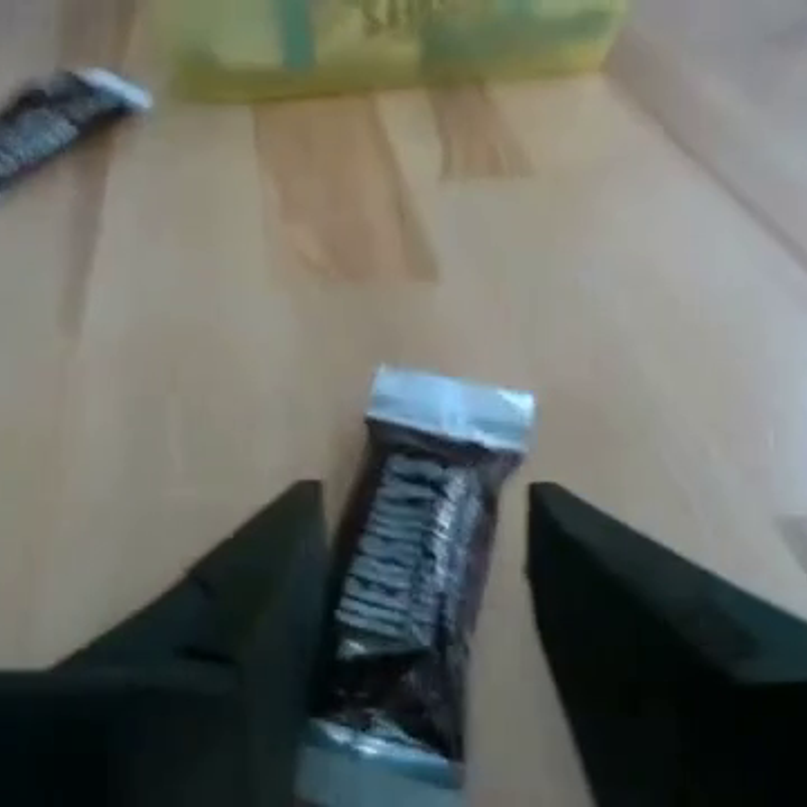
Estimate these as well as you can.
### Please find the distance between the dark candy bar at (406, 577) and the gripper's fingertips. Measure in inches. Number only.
0.5

